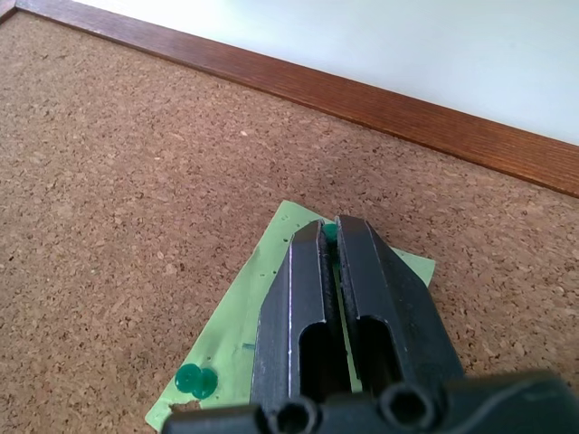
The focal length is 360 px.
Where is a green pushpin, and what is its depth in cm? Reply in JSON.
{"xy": [194, 380], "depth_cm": 10.1}
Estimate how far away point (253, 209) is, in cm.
13.3
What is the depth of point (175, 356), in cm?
11.0
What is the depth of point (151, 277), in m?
0.123
